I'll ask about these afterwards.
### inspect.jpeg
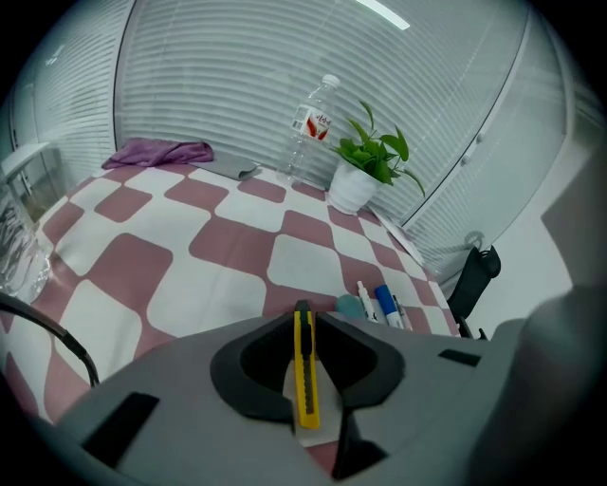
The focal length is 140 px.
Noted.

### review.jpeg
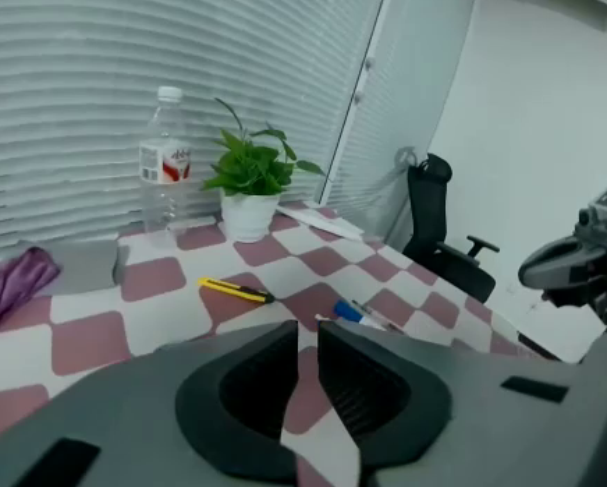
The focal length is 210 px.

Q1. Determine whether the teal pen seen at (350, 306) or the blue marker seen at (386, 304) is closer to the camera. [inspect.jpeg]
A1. The teal pen.

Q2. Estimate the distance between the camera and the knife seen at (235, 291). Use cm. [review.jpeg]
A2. Approximately 26.3 centimeters.

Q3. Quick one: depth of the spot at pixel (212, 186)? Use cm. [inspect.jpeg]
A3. Approximately 19.9 centimeters.

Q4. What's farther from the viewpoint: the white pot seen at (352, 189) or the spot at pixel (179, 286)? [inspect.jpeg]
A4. The white pot seen at (352, 189).

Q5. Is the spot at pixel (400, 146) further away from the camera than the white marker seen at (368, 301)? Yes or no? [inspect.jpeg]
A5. Yes.

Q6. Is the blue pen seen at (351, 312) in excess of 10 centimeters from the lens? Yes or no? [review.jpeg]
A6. Yes.

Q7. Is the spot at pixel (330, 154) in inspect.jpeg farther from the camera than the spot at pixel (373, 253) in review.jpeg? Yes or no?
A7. No.

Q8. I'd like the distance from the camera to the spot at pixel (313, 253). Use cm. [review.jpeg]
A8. Approximately 39.1 centimeters.

